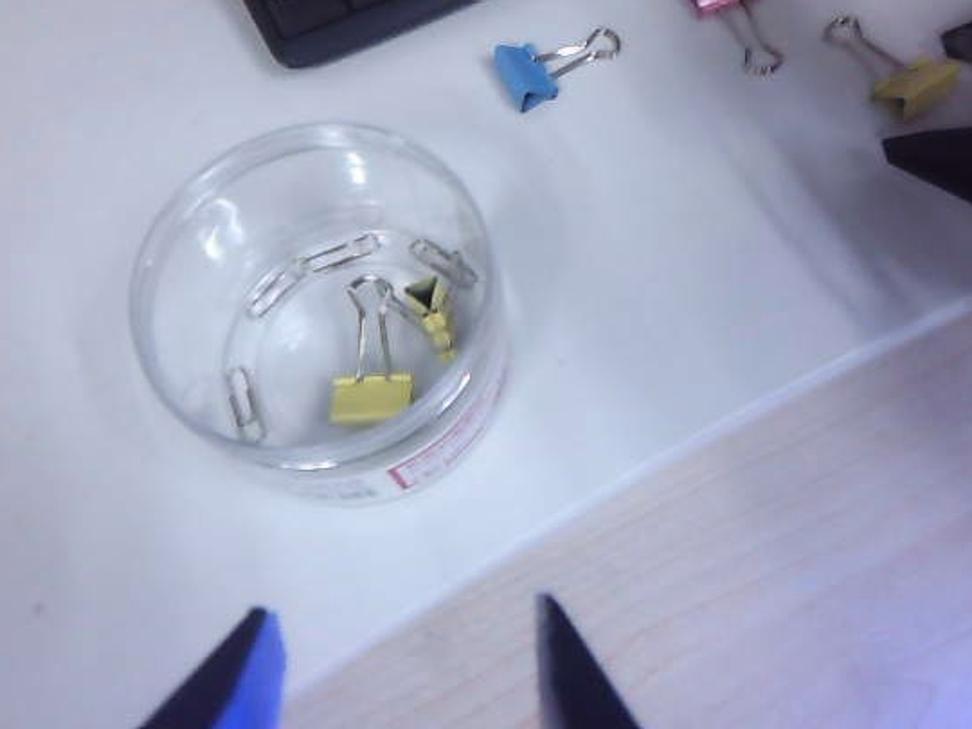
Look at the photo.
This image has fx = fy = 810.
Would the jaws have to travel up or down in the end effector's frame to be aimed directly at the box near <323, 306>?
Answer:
You'd move down.
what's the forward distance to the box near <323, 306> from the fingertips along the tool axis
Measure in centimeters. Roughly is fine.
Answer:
The box near <323, 306>: 18cm.
